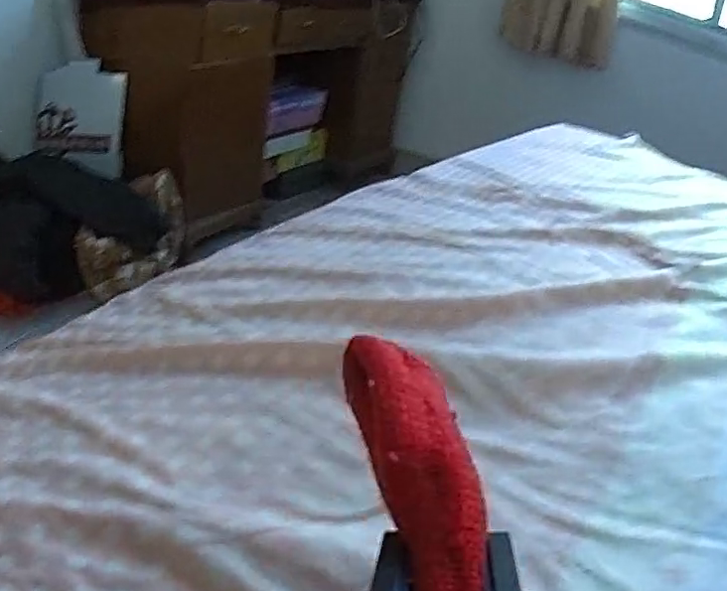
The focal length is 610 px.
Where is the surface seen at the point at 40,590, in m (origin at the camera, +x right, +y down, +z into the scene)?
(-0.149, 0.121, 0.219)

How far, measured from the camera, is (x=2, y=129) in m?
1.477

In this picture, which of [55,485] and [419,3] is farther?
[419,3]

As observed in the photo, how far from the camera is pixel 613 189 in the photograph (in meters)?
0.860

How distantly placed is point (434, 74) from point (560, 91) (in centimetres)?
48.9

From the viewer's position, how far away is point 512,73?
80.10 inches

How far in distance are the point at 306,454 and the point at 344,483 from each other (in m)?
0.028

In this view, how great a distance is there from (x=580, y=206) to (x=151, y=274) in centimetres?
111.5

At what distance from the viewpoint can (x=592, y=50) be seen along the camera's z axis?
71.26 inches

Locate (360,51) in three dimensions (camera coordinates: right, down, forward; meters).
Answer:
(-0.031, -0.829, 1.944)

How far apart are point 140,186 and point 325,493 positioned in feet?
4.560

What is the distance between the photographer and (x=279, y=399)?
35.0 cm

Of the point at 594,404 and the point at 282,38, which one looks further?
the point at 282,38

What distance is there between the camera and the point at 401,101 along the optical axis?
2318 millimetres

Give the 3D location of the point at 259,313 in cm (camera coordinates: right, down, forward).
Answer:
(-7.4, 1.2, 42.8)

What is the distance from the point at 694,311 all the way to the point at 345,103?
5.584ft

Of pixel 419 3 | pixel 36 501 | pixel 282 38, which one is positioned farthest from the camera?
pixel 419 3

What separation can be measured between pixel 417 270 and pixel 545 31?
1683 millimetres

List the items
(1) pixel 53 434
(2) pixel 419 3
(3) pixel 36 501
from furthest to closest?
(2) pixel 419 3, (1) pixel 53 434, (3) pixel 36 501

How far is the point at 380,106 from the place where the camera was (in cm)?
217.9

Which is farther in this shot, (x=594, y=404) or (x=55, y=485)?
(x=594, y=404)

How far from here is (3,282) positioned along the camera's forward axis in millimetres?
1326

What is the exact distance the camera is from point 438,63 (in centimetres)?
217.1
